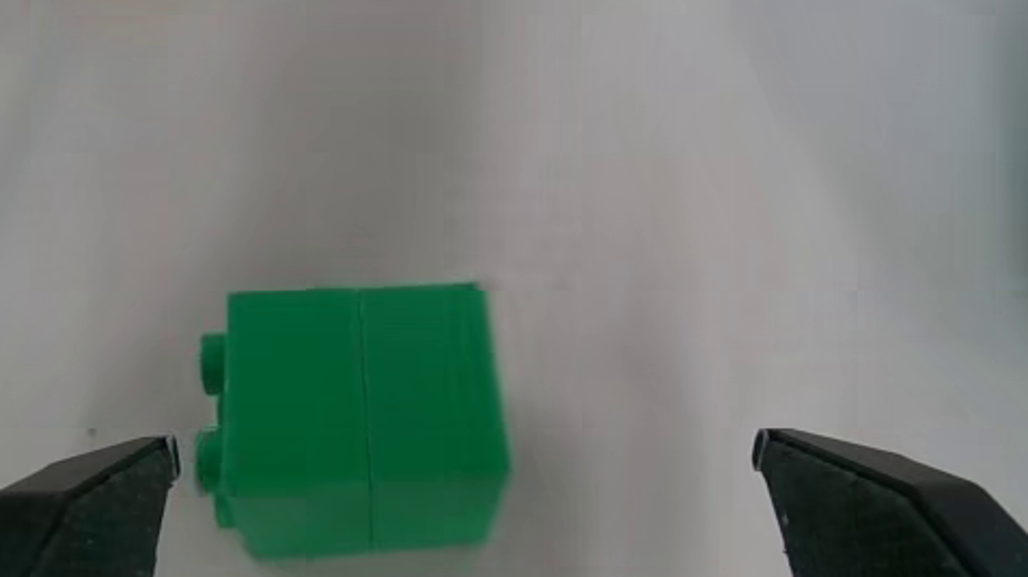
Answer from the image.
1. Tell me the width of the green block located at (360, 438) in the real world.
Close to 4 cm.
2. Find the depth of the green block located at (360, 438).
That's 11 cm.
